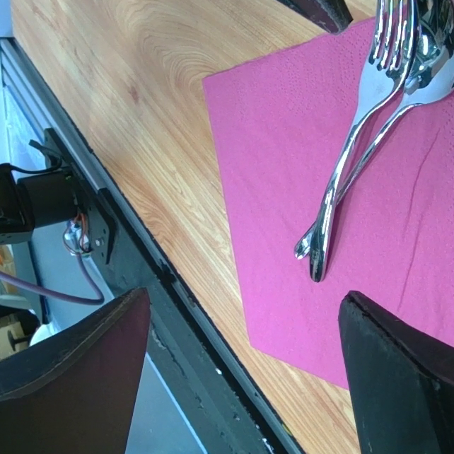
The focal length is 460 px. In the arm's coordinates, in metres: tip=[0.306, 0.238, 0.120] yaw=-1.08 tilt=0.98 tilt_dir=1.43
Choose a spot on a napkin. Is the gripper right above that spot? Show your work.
Napkin: pixel (429, 249)
Spot straight below the gripper: (417, 227)
Offset right in the image ~ 0.006 m
Offset up in the image ~ -0.009 m
Image right, in the arm's axes = (cos(yaw), sin(yaw)) = (cos(-1.08), sin(-1.08)) = (0.471, -0.882)
Image up, in the arm's axes = (-sin(yaw), cos(yaw)) = (0.882, 0.471)
Move = offset right * image right + offset up * image up = 0.006 * (0.471, -0.882) + (-0.009) * (0.882, 0.471) = (-0.005, -0.010) m
New position = tip + move = (0.306, 0.238) + (-0.005, -0.010) = (0.301, 0.228) m
Distance to move = sqrt((-0.005)**2 + (-0.010)**2) = 0.011 m
Lined up (within 0.02 m)? 0.011 < 0.02, so yes
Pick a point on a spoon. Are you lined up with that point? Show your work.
Spoon: pixel (445, 47)
Spot straight below the gripper: (417, 227)
Offset right in the image ~ 0.013 m
Offset up in the image ~ 0.076 m
Image right, in the arm's axes = (cos(yaw), sin(yaw)) = (cos(-1.08), sin(-1.08)) = (0.471, -0.882)
Image up, in the arm's axes = (-sin(yaw), cos(yaw)) = (0.882, 0.471)
Move = offset right * image right + offset up * image up = 0.013 * (0.471, -0.882) + 0.076 * (0.882, 0.471) = (0.073, 0.024) m
New position = tip + move = (0.306, 0.238) + (0.073, 0.024) = (0.379, 0.262) m
Distance to move = sqrt(0.073**2 + 0.024**2) = 0.077 m
Lined up (within 0.02 m)? 0.077 >= 0.02, so no
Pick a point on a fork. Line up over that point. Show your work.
Fork: pixel (385, 71)
Spot straight below the gripper: (417, 227)
Offset right in the image ~ -0.018 m
Offset up in the image ~ 0.068 m
Image right, in the arm's axes = (cos(yaw), sin(yaw)) = (cos(-1.08), sin(-1.08)) = (0.471, -0.882)
Image up, in the arm's axes = (-sin(yaw), cos(yaw)) = (0.882, 0.471)
Move = offset right * image right + offset up * image up = -0.018 * (0.471, -0.882) + 0.068 * (0.882, 0.471) = (0.051, 0.048) m
New position = tip + move = (0.306, 0.238) + (0.051, 0.048) = (0.357, 0.286) m
Distance to move = sqrt(0.051**2 + 0.048**2) = 0.070 m
Lined up already (within 0.02 m)? 0.070 >= 0.02, so no
